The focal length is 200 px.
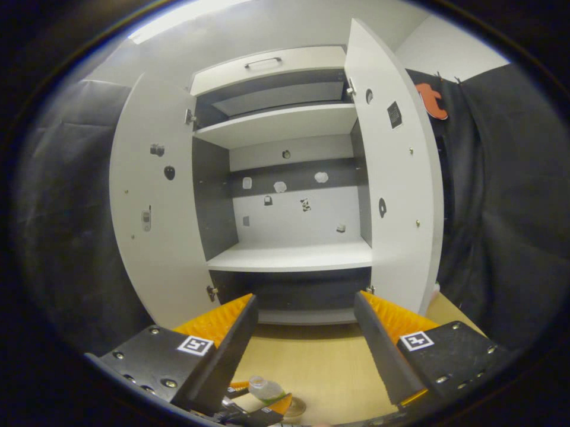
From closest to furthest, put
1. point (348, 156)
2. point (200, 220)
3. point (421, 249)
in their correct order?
1. point (421, 249)
2. point (200, 220)
3. point (348, 156)

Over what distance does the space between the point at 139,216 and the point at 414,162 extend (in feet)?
1.505

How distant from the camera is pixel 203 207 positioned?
576 millimetres

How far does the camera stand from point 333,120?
51.3 centimetres

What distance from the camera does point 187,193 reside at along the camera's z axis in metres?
0.476

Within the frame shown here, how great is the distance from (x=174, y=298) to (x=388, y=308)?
438 millimetres

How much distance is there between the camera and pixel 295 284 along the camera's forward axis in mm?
752

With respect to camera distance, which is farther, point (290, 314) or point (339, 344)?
point (290, 314)

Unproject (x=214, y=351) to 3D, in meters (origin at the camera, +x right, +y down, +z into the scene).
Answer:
(-0.037, 0.075, 0.065)

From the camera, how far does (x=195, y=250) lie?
0.488 metres

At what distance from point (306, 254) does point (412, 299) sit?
16.88 inches

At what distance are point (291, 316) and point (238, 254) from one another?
1.007 feet

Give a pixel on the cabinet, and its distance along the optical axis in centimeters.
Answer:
(289,255), 61.7 centimeters

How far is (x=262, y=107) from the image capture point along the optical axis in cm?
70.2

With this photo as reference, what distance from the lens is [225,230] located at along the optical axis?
0.728m

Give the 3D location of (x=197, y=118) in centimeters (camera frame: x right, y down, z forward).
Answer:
(-29.0, -34.5, 49.7)

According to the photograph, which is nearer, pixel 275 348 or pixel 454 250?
pixel 275 348

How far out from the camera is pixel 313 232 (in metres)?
0.778
